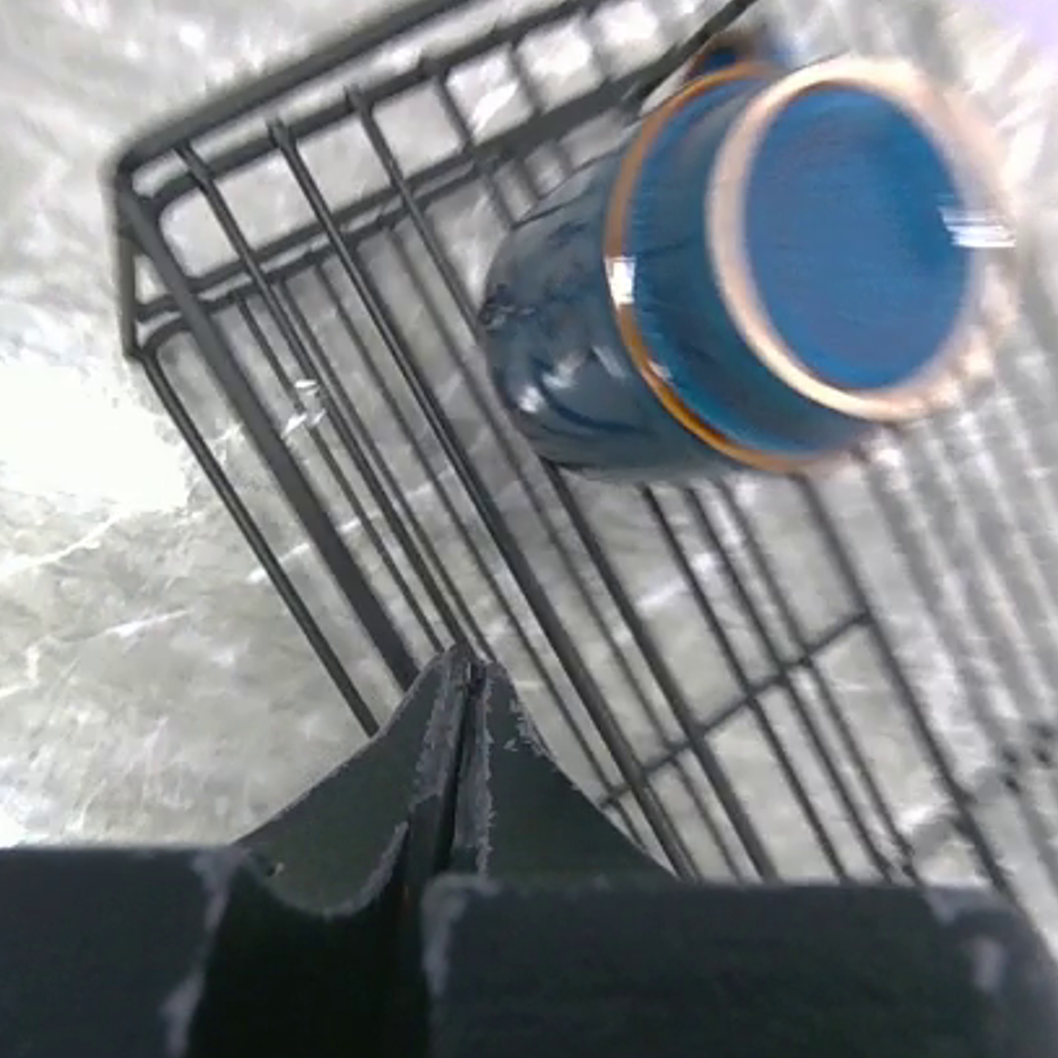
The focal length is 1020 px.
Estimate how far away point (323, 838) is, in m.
0.08
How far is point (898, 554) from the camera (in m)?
0.42
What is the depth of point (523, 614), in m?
0.36
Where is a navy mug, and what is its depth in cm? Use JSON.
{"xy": [773, 279], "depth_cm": 13.8}
